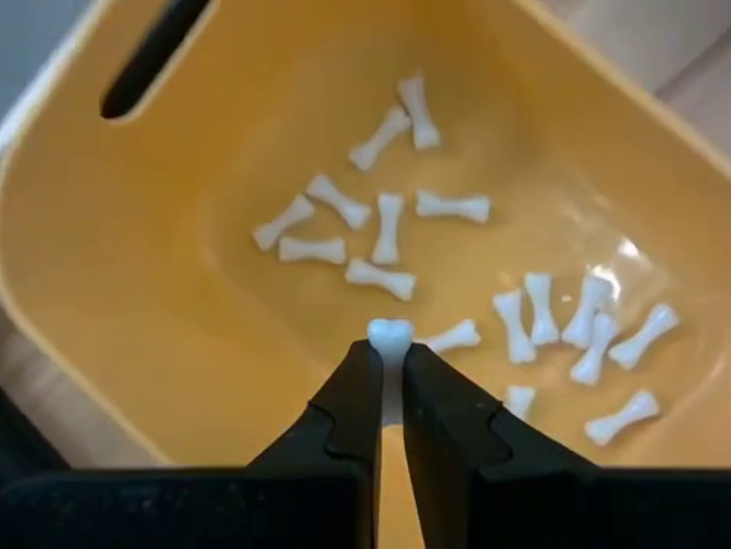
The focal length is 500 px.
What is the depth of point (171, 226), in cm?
17.4
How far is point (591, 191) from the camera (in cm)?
16.3
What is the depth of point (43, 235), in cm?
12.8
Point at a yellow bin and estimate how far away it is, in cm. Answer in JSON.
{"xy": [198, 330], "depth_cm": 16.2}
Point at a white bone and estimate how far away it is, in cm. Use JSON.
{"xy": [641, 406], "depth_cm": 16.5}
